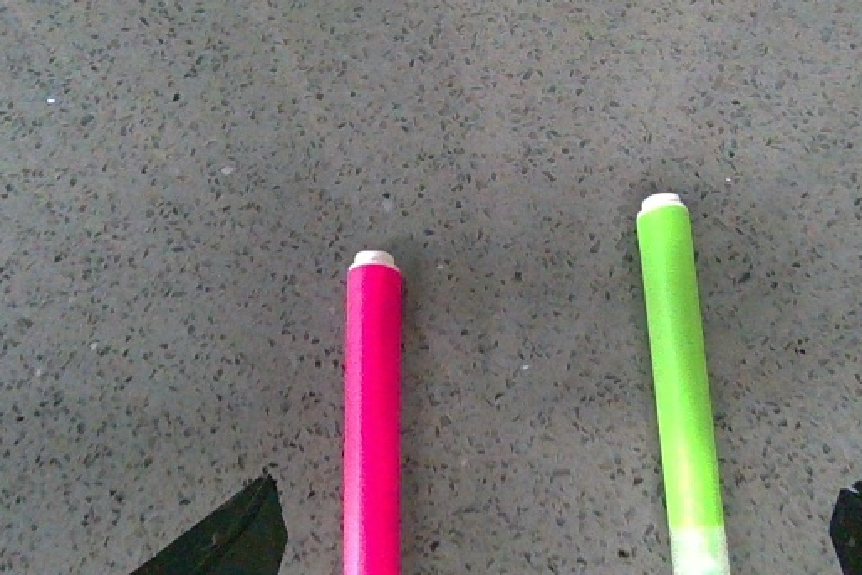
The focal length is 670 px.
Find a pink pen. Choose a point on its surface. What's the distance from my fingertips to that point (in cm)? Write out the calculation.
Where the fingertips would meet: pixel (542, 500), depth ≈ 10.0 cm
Pink pen: pixel (374, 476), depth ≈ 18.0 cm
Ahead = object depth - fingertip depth = 18.0 - 10.0 = 8.0 cm
Right of the fingertips ≈ -3.9 cm
Down from the fingertips ≈ 1.2 cm
Straight-line distance = sqrt(ahead^2 + right^2 + down^2) = sqrt(8.0^2 + (-3.9)^2 + 1.2^2) = 9.0 cm
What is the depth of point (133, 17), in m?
0.225
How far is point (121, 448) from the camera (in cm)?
19.6
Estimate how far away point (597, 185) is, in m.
0.208
